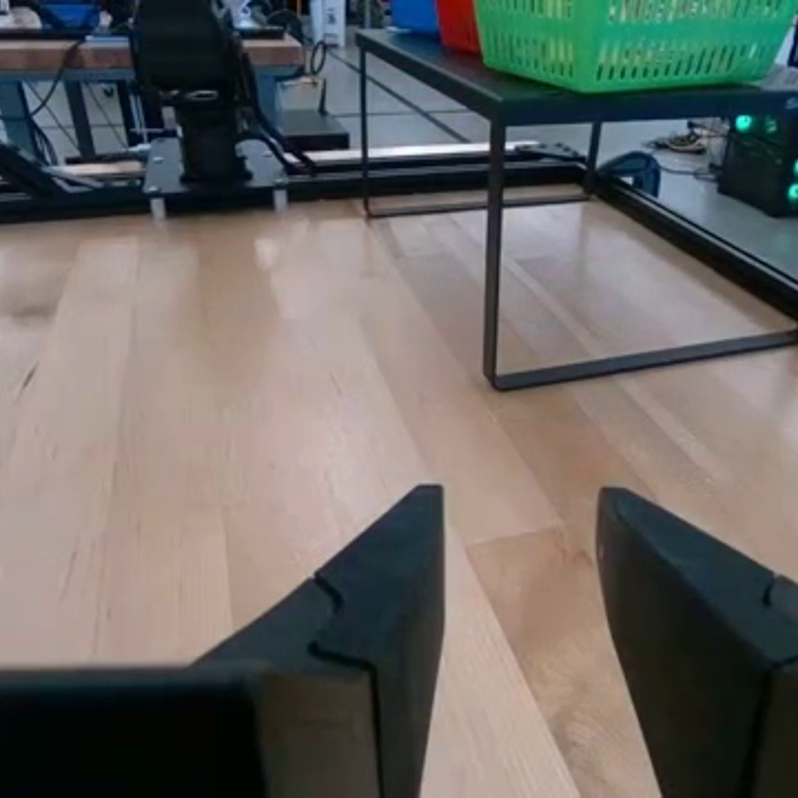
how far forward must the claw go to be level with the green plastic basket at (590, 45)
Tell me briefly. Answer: Close to 26.1 cm.
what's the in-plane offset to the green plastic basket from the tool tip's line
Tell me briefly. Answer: You'd go 4.6 cm right and 9.0 cm up.
